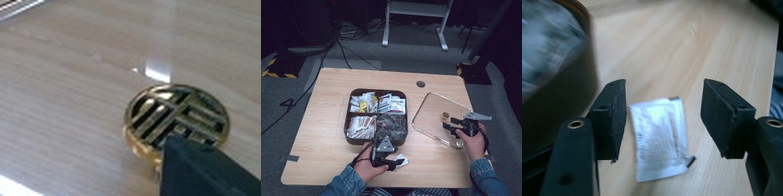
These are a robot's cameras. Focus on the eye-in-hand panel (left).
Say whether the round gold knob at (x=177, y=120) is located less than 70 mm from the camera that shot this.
Nope
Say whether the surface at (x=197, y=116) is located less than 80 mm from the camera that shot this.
Nope
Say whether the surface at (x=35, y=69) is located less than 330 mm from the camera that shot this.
Yep
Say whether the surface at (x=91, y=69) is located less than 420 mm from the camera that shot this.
Yep
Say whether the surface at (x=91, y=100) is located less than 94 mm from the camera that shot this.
Nope
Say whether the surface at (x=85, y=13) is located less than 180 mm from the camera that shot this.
Nope
